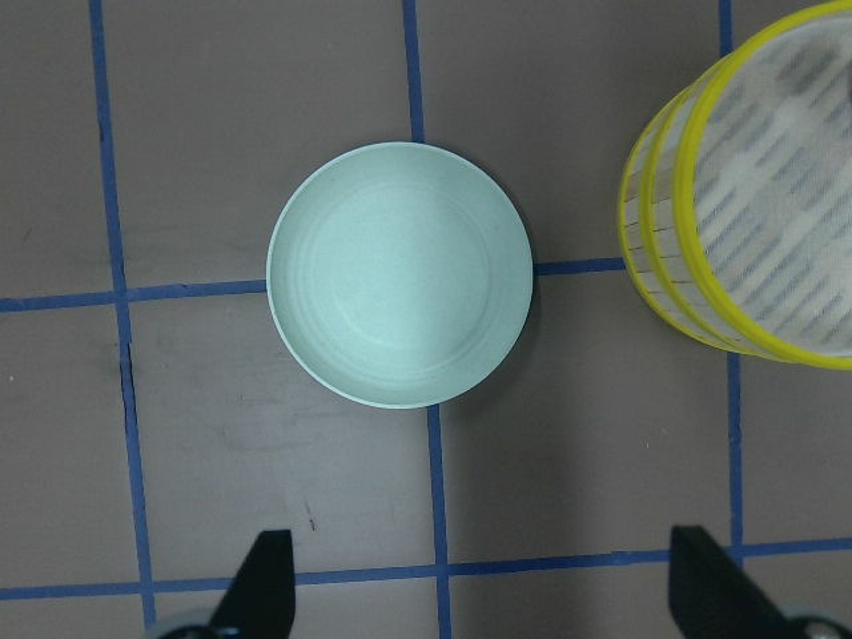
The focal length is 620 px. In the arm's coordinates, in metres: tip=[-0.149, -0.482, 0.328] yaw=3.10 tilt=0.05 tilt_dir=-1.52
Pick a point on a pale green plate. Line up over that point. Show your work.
Pale green plate: pixel (401, 262)
Going straight down, the gripper lands at: (448, 373)
Offset right in the image: about -0.036 m
Offset up in the image: about 0.087 m
Image right, in the arm's axes = (cos(yaw), sin(yaw)) = (cos(3.10), sin(3.10)) = (-0.999, 0.042)
Image up, in the arm's axes = (-sin(yaw), cos(yaw)) = (-0.042, -0.999)
Move = offset right * image right + offset up * image up = -0.036 * (-0.999, 0.042) + 0.087 * (-0.042, -0.999) = (0.032, -0.088) m
New position = tip + move = (-0.149, -0.482) + (0.032, -0.088) = (-0.117, -0.570) m
Length of the move = sqrt(0.032^2 + (-0.088)^2) = 0.094 m
Lined up before the move (within 0.02 m)? 0.094 >= 0.02, so no
